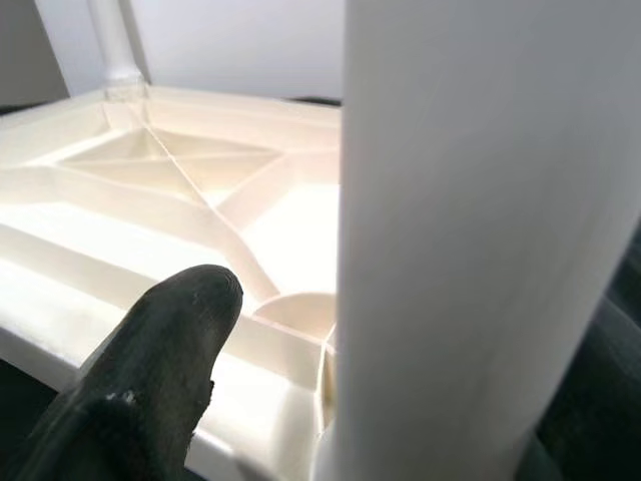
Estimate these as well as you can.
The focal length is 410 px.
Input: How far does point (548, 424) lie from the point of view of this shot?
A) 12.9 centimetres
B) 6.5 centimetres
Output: B
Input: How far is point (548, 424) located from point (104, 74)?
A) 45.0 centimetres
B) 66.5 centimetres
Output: B
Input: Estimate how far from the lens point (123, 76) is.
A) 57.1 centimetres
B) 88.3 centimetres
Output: A
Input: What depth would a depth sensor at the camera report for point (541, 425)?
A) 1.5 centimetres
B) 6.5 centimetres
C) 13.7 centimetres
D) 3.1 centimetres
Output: B
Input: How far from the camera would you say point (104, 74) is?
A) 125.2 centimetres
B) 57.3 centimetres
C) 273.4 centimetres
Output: B
